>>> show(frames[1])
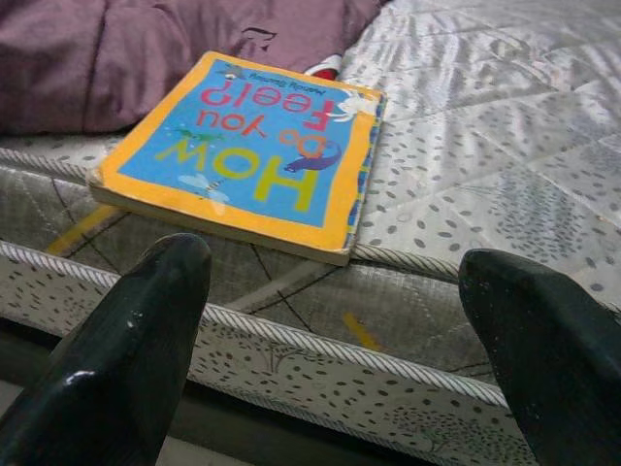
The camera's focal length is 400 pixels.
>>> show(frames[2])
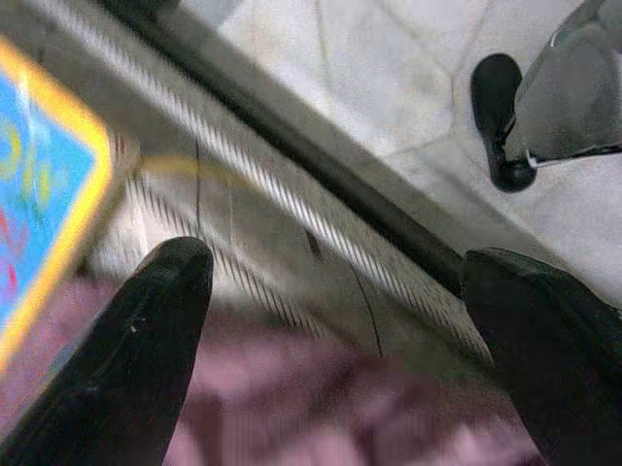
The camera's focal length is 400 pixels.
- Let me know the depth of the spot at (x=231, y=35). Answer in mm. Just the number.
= 620
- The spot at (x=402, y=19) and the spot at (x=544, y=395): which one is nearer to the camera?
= spot at (x=544, y=395)
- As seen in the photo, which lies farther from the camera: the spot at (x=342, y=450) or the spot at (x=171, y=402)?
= spot at (x=342, y=450)
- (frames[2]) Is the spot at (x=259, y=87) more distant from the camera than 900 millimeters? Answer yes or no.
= no
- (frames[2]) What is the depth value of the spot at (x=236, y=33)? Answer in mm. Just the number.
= 618
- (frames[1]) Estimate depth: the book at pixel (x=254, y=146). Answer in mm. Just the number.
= 284
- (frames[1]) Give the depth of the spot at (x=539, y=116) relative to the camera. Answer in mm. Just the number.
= 398
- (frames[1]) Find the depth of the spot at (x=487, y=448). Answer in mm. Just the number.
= 299
